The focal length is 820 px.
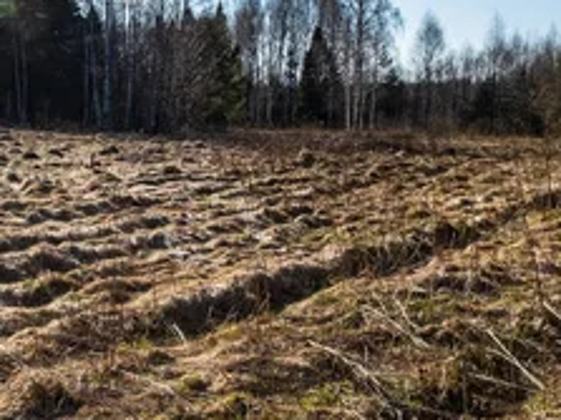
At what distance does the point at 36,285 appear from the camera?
29.2ft

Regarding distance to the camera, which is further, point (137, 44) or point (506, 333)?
point (137, 44)

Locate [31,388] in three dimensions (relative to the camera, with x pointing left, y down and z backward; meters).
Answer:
(1.76, 1.26, -5.61)

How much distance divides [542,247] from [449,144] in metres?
20.8

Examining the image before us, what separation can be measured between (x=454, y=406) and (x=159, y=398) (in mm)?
2129

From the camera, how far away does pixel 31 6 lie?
130 feet

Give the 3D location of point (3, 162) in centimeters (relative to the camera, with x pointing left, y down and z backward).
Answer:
(716, -123, -2068)

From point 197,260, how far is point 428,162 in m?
15.1

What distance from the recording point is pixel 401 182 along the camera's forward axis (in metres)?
19.5

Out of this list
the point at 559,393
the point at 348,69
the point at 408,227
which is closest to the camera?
the point at 559,393

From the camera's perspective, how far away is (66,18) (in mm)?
42514

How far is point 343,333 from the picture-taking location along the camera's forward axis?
23.3 feet

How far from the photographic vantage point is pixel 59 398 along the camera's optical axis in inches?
222

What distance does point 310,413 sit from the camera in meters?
5.53

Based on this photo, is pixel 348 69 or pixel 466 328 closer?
pixel 466 328

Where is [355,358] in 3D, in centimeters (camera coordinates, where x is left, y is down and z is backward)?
(-59, 119, -658)

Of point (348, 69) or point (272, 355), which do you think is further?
point (348, 69)

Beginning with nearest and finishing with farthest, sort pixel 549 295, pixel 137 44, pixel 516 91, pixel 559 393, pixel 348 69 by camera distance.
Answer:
pixel 559 393 < pixel 549 295 < pixel 137 44 < pixel 348 69 < pixel 516 91

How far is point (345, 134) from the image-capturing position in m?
36.8

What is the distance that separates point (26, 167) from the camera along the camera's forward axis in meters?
19.8

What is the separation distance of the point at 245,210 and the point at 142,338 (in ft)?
24.2

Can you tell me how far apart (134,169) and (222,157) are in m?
4.42

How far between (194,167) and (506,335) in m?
14.5
